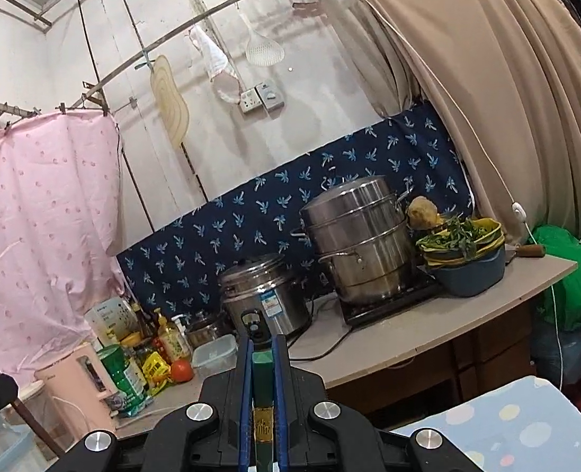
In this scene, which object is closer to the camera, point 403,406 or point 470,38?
point 403,406

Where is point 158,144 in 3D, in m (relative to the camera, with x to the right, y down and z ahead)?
(-0.581, -0.418, 1.347)

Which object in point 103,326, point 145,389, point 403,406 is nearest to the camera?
point 403,406

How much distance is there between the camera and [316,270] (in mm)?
1262

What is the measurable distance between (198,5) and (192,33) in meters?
0.36

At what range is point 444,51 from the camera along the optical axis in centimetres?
96.4

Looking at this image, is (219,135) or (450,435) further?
(219,135)

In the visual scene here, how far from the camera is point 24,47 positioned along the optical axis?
110.4 centimetres

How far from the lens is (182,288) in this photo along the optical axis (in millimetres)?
1301

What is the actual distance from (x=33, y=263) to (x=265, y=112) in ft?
3.48

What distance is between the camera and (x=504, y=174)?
989mm

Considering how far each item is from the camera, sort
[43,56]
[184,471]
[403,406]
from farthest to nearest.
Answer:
1. [43,56]
2. [403,406]
3. [184,471]

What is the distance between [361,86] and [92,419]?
1.51m

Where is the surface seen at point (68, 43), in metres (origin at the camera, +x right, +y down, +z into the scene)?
(-1.220, -1.153, 1.316)

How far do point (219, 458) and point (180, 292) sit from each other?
133.4cm

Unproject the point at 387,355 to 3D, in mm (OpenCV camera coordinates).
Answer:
(214, 254, 658)

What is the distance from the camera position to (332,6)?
1138 millimetres

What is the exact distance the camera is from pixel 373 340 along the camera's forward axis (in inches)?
29.54

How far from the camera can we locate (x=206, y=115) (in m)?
1.33

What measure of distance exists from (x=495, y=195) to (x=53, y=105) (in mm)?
2007

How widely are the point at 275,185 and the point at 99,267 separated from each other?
0.77 meters

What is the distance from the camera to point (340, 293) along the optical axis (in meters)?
0.94
